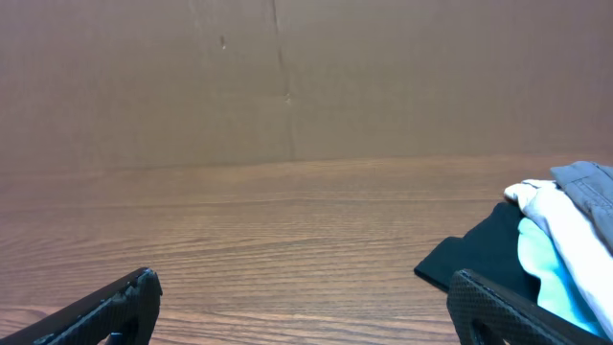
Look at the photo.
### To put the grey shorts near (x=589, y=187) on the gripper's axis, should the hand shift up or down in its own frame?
You'd move down.

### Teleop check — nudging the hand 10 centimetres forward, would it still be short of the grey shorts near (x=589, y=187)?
Yes.

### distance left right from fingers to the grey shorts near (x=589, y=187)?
Looks like 29.6 centimetres to the right.

